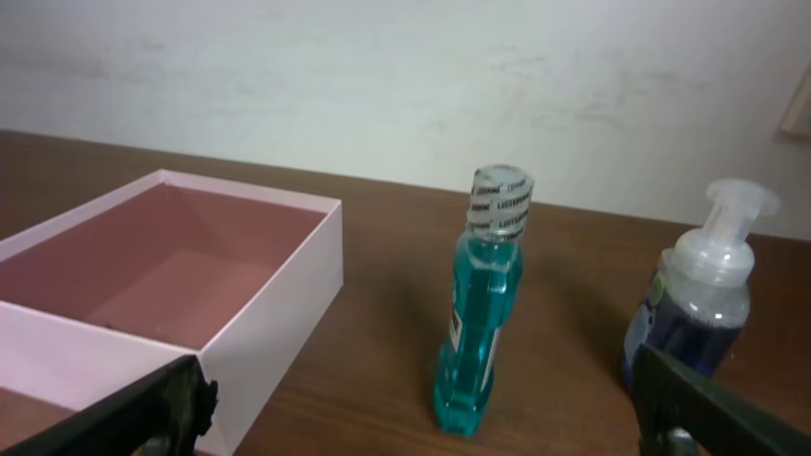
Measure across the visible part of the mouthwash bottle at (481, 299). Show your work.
Physical size ≈ 3.2 cm
Edge pixels: (453, 295), (513, 305)
Size in the image = sqrt((513 - 453)^2 + (305 - 295)^2) = 61 px
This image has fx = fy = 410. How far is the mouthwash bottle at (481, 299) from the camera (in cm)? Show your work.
Depth = focal length * physical size / size in the image = 410 * 3.2 / 61 = 21.5 cm
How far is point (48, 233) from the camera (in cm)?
30.7
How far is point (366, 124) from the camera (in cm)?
61.3
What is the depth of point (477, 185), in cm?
20.9
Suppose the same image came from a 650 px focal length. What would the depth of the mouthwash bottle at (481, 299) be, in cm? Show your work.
Depth = focal length * physical size / size in the image = 650 * 3.2 / 61 = 34.1 cm
